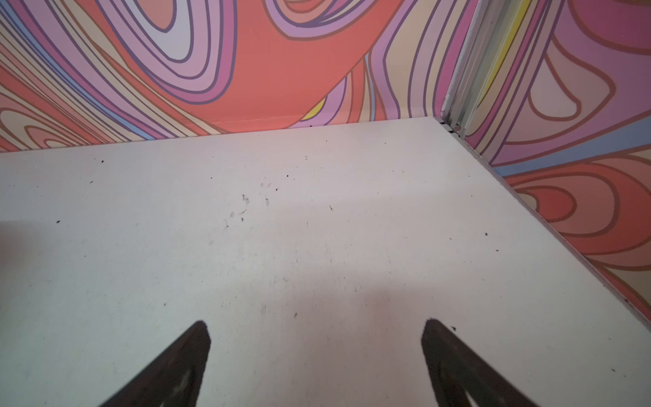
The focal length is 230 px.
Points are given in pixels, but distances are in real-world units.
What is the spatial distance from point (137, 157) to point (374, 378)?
1.312ft

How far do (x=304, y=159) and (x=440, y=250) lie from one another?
196mm

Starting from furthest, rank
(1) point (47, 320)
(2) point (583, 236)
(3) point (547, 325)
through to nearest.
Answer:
(2) point (583, 236) > (1) point (47, 320) > (3) point (547, 325)

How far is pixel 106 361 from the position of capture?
0.529 feet

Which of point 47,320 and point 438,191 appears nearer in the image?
point 47,320

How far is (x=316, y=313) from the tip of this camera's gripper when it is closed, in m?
0.09

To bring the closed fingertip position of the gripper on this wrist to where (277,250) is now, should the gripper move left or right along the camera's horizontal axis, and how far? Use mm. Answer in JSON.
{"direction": "left", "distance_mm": 34}

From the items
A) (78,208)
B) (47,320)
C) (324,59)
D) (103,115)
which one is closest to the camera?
(47,320)

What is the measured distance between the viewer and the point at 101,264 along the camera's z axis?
0.22 m

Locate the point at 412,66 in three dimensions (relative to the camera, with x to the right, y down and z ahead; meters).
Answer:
(0.159, -0.206, 0.368)

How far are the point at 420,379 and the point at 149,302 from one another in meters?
0.21

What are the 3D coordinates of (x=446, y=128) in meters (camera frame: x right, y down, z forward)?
(0.219, -0.114, 0.377)

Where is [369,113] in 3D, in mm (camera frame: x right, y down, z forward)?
(100, -150, 414)

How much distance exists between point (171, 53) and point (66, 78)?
0.564 feet

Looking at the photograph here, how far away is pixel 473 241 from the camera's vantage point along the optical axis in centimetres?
21.5

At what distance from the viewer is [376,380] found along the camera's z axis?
0.479 ft

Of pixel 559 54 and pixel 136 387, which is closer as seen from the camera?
pixel 136 387

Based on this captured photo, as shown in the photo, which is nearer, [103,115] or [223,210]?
[223,210]

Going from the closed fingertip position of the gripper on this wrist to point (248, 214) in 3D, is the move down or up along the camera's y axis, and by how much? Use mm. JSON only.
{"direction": "up", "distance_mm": 37}

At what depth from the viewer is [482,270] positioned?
19.4cm

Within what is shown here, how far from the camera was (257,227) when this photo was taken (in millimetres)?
239

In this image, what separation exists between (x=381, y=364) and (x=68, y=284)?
0.893ft

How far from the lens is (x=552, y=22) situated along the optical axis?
0.841 feet

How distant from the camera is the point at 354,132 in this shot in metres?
0.36

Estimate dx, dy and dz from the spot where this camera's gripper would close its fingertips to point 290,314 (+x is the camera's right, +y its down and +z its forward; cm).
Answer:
(-1.7, 3.1, 8.3)

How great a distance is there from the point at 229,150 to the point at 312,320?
26.4cm

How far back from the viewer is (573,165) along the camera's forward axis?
0.25 m
